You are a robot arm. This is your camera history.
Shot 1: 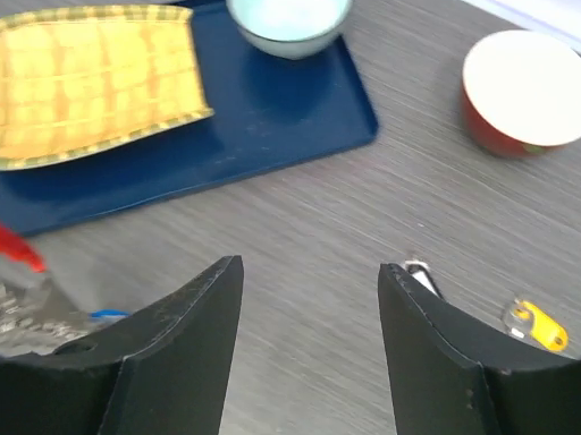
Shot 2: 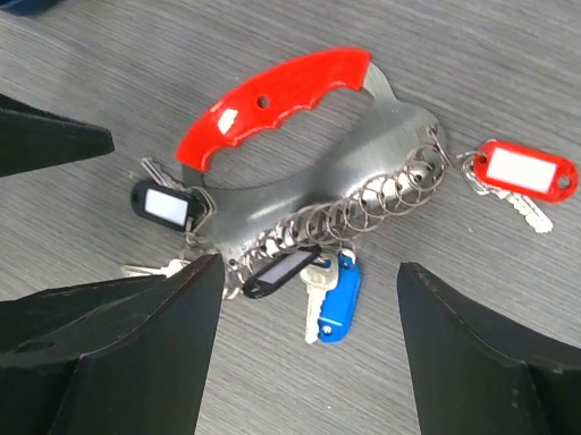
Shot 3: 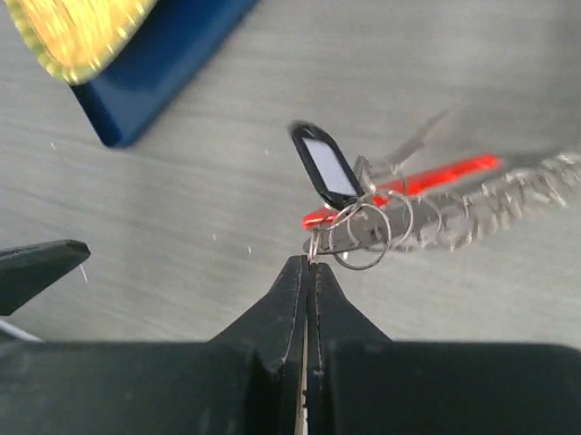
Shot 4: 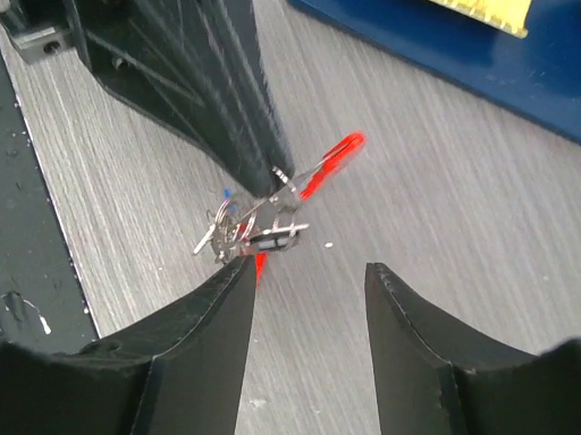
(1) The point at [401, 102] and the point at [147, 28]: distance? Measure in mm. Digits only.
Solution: 288
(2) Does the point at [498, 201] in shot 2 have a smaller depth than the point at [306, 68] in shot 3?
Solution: Yep
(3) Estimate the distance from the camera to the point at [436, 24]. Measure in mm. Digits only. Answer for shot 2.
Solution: 209
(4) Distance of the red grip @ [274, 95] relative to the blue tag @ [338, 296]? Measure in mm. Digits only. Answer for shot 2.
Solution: 109
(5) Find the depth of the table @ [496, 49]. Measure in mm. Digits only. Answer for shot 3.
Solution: 252
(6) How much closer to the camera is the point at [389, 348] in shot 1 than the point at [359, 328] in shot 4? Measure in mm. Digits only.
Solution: 239
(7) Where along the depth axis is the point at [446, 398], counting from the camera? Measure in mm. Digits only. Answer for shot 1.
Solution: 72
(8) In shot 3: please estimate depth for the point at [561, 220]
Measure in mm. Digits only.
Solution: 249
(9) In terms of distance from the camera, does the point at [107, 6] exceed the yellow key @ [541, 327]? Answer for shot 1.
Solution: Yep
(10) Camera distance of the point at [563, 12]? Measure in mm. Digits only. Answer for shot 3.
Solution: 234
